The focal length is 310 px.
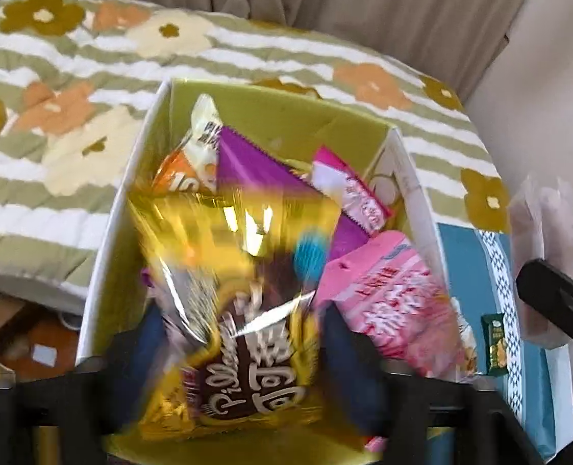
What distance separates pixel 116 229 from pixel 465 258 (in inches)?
18.63

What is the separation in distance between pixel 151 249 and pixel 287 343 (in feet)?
0.177

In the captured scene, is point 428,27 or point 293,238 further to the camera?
point 428,27

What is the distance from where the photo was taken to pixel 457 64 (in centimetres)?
113.7

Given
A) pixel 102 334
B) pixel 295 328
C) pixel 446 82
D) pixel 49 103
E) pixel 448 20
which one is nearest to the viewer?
pixel 295 328

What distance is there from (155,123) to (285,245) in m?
0.196

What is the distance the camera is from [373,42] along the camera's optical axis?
3.690 feet

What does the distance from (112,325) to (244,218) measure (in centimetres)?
12.6

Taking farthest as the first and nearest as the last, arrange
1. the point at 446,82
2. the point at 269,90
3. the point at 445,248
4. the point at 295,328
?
the point at 446,82
the point at 445,248
the point at 269,90
the point at 295,328

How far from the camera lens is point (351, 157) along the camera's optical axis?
353mm

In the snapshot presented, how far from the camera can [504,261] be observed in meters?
0.470

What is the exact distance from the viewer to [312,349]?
10.3 cm

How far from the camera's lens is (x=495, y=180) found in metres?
0.891

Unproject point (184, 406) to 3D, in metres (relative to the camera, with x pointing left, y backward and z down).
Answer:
(0.035, -0.097, 0.064)

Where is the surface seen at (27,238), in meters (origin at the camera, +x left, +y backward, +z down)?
(0.447, -0.409, 0.012)

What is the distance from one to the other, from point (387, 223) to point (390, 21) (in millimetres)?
1175

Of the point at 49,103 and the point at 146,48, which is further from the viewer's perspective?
the point at 146,48

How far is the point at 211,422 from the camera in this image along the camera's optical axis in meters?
0.099

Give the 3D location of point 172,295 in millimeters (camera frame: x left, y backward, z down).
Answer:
(36, -94, 20)

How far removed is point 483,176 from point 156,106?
1.007m

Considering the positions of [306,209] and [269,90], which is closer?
[306,209]

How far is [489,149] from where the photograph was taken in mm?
1109

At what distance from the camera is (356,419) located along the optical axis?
0.076 m
